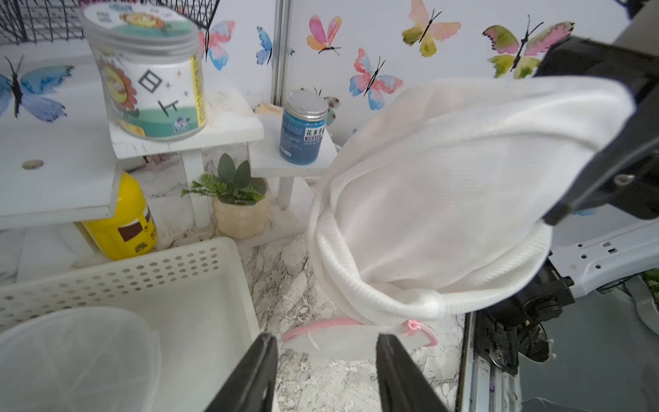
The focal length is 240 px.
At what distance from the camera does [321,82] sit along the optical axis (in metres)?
0.730

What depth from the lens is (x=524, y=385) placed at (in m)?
0.407

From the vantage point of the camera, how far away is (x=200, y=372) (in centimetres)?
31.2

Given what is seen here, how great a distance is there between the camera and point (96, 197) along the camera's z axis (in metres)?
0.261

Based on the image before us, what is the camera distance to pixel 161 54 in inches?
7.64

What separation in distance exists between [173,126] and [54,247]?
0.311m

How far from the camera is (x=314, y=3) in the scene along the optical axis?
2.057 feet

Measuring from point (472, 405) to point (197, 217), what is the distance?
0.515 metres

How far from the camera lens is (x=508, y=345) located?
0.432m

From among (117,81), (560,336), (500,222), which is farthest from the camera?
(560,336)

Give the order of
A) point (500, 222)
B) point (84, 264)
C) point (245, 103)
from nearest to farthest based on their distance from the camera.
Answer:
point (500, 222) < point (245, 103) < point (84, 264)

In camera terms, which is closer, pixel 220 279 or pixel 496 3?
pixel 220 279

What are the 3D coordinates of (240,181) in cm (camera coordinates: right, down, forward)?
(-14.9, -3.9, 41.0)

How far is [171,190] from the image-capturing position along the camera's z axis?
0.474 metres

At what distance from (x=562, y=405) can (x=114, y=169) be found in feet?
2.400

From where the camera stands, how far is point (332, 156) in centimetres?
41.8

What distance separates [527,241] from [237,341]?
36.4cm

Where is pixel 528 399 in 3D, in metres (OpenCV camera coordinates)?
(0.318, 0.289, 0.395)

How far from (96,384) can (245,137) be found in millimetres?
298

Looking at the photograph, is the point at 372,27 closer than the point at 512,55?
No

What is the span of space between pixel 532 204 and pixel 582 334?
63.4 centimetres

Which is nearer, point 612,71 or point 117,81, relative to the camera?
point 612,71

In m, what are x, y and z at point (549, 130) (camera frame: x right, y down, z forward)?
(0.081, -0.026, 0.092)
